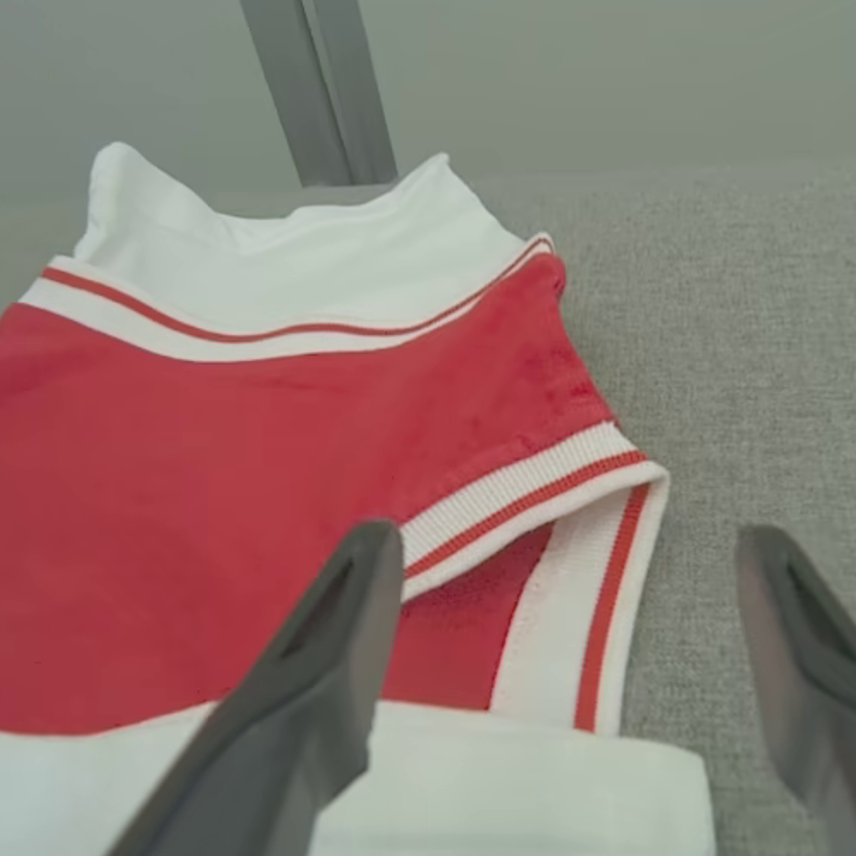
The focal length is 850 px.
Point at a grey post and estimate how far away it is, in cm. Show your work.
Pixel: (298, 19)
Edges: (249, 31), (358, 6)
Span in pixels = sqrt((358 - 249)**2 + (31 - 6)**2) = 112 px
True span ~ 7.8 cm
Depth = focal length * true span / span in pixels = 850 * 7.8 / 112 = 59.2 cm
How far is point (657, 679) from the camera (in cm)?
15.1
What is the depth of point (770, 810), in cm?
13.3
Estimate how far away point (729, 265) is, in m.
0.250
